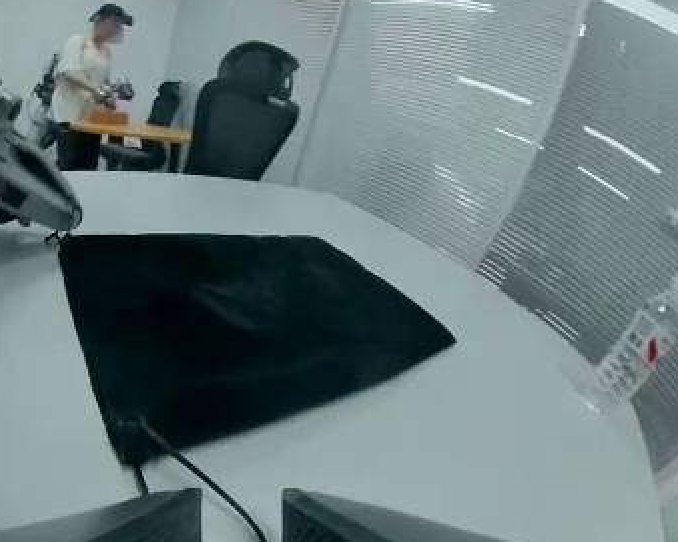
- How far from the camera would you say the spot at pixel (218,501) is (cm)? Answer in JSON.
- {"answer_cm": 9.8}
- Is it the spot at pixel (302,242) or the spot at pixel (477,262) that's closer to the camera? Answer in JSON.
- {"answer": "spot at pixel (302,242)"}
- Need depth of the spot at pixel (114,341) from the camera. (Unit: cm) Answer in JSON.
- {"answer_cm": 14.5}
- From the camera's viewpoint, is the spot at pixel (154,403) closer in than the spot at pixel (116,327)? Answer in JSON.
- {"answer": true}
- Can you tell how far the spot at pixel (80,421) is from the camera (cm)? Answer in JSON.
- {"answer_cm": 9.5}
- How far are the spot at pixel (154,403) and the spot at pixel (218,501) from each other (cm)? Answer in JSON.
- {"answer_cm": 6.1}
